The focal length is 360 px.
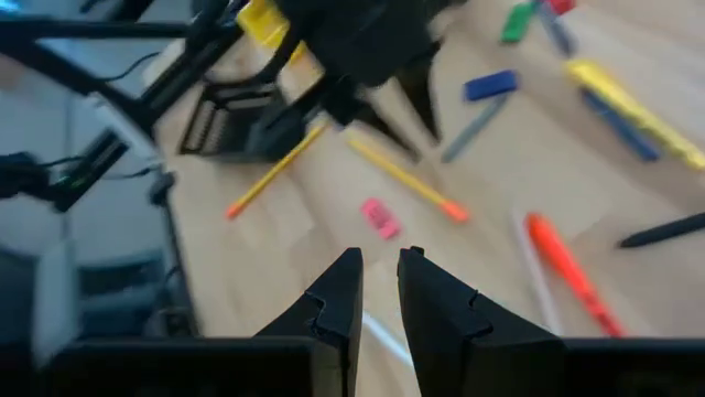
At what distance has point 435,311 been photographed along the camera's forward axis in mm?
73

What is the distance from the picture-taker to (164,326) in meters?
0.401

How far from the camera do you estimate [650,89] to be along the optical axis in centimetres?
29.2

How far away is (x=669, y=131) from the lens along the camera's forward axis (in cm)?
27.0

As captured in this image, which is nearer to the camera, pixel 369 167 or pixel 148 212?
pixel 369 167

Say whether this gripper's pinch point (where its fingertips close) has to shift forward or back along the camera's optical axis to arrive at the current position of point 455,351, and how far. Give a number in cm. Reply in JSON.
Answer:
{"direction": "back", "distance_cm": 4.5}

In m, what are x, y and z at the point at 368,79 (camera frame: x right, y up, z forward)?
(0.011, 0.068, 0.199)

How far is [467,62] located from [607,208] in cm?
20.3

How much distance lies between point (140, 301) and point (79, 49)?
39.5cm

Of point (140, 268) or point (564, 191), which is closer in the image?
point (564, 191)

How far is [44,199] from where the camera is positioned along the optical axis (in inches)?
27.31

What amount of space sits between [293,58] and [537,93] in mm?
346

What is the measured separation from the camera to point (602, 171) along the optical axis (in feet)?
0.947

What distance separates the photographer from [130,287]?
51.9cm

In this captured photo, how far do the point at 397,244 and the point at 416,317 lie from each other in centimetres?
26.9

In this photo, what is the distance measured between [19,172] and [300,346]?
0.873 metres

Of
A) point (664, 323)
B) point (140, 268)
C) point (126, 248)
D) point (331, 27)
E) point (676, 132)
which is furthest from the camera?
point (126, 248)

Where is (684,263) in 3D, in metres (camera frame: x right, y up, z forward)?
(0.232, -0.042, 0.245)

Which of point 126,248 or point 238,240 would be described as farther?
point 126,248

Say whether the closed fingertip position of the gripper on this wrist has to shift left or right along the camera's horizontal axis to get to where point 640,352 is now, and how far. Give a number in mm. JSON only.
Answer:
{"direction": "right", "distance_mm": 19}

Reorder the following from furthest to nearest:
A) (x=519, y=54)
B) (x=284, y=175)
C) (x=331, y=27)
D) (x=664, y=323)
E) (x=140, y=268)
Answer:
(x=140, y=268), (x=284, y=175), (x=519, y=54), (x=664, y=323), (x=331, y=27)

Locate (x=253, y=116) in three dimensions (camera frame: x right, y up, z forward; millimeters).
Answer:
(-141, 126, 530)

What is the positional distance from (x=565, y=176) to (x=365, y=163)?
196 millimetres

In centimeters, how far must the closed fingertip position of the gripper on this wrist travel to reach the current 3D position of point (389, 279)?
24.3

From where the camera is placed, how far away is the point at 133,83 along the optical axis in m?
0.668

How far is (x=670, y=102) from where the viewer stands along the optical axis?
28.2cm

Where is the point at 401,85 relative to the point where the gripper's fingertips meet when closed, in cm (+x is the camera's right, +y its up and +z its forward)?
(2.7, 10.2, 14.7)
